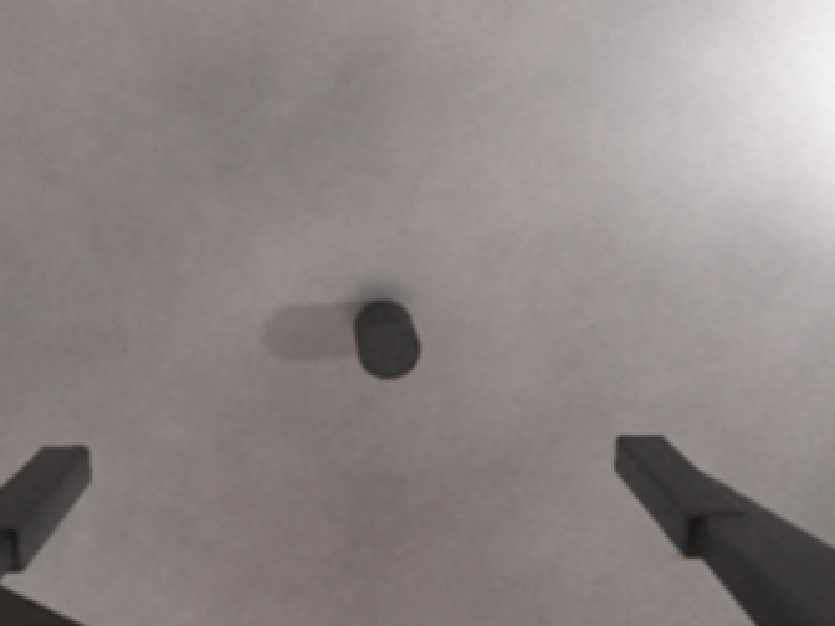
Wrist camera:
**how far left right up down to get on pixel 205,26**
Left 2.0 inches, up 4.1 inches.

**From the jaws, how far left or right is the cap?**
Right 0.5 inches.

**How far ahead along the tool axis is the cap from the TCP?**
~4.5 inches.

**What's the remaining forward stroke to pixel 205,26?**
~4.5 inches.

